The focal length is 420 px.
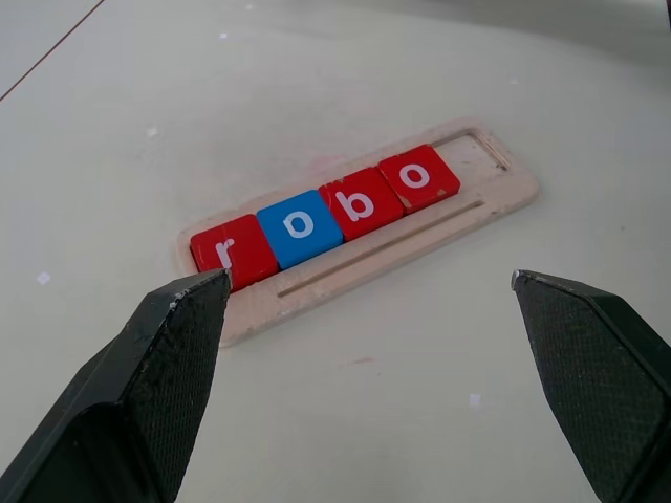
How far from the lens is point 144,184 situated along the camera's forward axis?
0.640 feet

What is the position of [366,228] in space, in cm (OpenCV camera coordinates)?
(1.4, -1.0, 18.4)

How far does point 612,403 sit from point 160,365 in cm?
7.3

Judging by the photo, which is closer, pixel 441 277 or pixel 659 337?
pixel 659 337

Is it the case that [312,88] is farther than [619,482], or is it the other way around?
[312,88]

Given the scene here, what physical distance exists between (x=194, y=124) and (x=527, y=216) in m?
0.173

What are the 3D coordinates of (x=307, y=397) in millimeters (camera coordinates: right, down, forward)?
(-10, 53, 150)

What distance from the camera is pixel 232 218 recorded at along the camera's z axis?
18.6 centimetres

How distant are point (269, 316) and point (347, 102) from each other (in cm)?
12.9

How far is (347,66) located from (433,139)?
7.2 cm

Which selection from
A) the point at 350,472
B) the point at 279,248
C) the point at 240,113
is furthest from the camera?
the point at 240,113

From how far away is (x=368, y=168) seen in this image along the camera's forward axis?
0.657ft

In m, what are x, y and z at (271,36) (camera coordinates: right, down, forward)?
(-0.039, -0.133, 0.253)

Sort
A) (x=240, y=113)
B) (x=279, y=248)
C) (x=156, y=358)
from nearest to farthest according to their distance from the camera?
(x=156, y=358) < (x=279, y=248) < (x=240, y=113)

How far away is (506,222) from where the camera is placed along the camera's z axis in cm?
19.2

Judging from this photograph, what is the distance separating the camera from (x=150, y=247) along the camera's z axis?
0.178 metres

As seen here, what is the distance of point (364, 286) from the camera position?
0.574ft

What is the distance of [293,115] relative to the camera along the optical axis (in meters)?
0.220

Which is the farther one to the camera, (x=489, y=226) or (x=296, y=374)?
(x=489, y=226)

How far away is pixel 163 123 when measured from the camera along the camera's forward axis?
0.708 feet

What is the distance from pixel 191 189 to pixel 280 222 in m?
0.048

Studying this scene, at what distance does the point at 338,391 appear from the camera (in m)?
0.152

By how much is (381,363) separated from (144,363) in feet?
0.364
